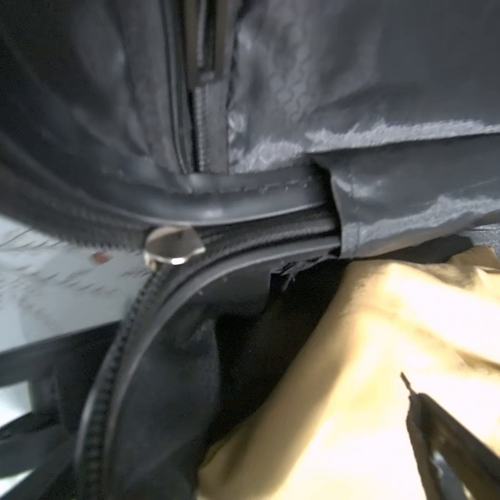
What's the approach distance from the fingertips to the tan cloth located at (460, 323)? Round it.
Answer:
approx. 5 cm
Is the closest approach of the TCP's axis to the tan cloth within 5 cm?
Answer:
no
